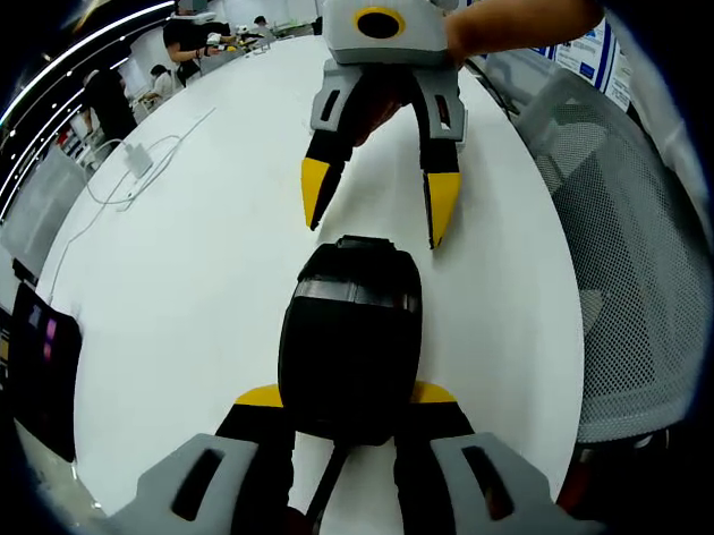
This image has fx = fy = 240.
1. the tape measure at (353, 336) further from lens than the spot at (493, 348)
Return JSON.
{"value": false}
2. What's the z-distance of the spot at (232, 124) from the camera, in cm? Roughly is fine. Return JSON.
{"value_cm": 32}
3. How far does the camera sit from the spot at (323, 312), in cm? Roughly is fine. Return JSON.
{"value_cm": 7}
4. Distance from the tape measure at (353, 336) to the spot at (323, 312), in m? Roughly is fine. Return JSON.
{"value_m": 0.01}
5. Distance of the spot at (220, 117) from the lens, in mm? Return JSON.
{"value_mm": 348}
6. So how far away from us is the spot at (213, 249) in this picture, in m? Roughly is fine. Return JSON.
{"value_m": 0.19}
